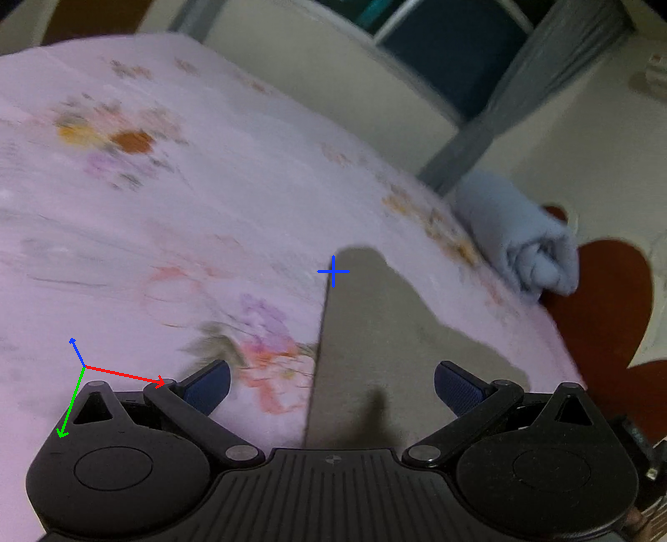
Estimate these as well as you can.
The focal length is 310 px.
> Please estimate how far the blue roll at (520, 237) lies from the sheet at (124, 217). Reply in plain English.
The blue roll at (520, 237) and the sheet at (124, 217) sit about 1101 mm from each other.
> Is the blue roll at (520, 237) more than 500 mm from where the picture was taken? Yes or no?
yes
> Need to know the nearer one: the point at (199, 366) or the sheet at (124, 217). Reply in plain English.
From the camera's viewpoint, the closer of the point at (199, 366) and the sheet at (124, 217) is the point at (199, 366).
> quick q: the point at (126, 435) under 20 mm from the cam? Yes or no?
no
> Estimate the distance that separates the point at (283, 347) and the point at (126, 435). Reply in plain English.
The real-world distance between the point at (283, 347) and the point at (126, 435) is approximately 167 mm.
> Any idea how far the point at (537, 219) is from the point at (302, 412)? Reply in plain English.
As the crow flies, the point at (537, 219) to the point at (302, 412) is 1084 mm.
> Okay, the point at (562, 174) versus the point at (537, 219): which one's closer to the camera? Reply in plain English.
Of the point at (537, 219) and the point at (562, 174), the one nearer the lens is the point at (537, 219).
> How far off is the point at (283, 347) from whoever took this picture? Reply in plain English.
From the lens, the point at (283, 347) is about 223 mm away.
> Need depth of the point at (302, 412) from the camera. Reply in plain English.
The range from the camera to the point at (302, 412) is 193 mm.
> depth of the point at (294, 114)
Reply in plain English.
As far as I can tell, the point at (294, 114) is 790 mm from the camera.
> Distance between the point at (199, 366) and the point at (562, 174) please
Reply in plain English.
The straight-line distance between the point at (199, 366) and the point at (562, 174) is 2033 mm.
